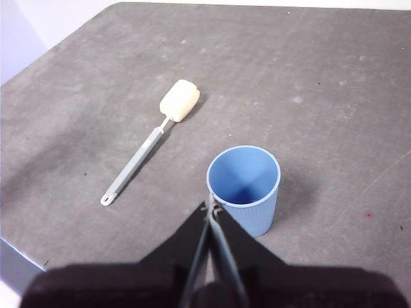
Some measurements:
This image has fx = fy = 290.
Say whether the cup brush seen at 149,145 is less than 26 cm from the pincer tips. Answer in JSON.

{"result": false}

